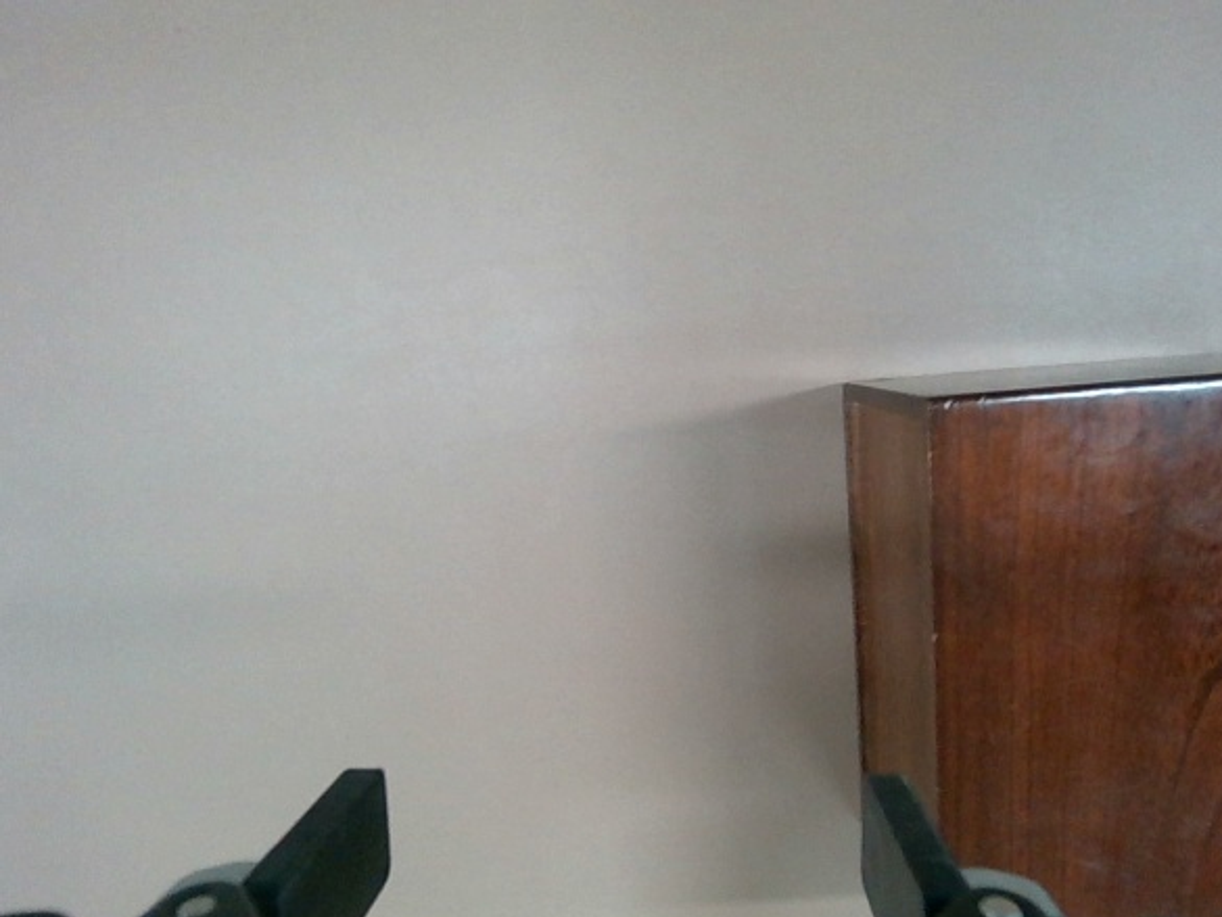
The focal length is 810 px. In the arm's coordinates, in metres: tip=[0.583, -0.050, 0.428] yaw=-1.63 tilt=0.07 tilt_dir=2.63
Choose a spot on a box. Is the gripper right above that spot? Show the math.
Box: pixel (1129, 669)
Spot straight below the gripper: (678, 508)
Gap right in the image ≈ 0.221 m
Gap up in the image ≈ -0.053 m
Image right, in the arm's axes = (cos(yaw), sin(yaw)) = (cos(-1.63), sin(-1.63)) = (-0.059, -0.998)
Image up, in the arm's axes = (-sin(yaw), cos(yaw)) = (0.998, -0.059)
Move = gap right × image right + gap up × image up = 0.221 × (-0.059, -0.998) + (-0.053) × (0.998, -0.059) = (-0.066, -0.217) m
Target = tip + move = (0.583, -0.050) + (-0.066, -0.217) = (0.517, -0.267) m
Length of the move = √((-0.066)² + (-0.217)²) = 0.227 m
Lined up (within 0.02 m)? 0.227 ≥ 0.02, so no
